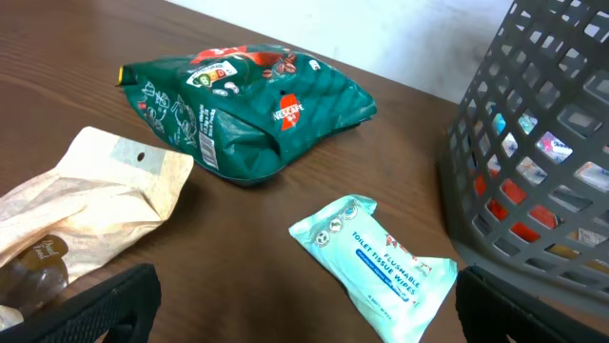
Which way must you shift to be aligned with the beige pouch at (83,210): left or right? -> Left.
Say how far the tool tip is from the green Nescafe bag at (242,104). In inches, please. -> About 8.3 in.
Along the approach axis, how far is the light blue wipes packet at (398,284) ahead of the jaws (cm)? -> About 9.2 cm.
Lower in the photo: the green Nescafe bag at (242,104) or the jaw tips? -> The jaw tips.
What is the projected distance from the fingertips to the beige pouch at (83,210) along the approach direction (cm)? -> About 9.1 cm.
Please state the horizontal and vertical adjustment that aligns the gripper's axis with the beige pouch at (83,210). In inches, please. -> Left: 5.5 in, down: 1.3 in.
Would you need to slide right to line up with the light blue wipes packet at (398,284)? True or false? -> True.
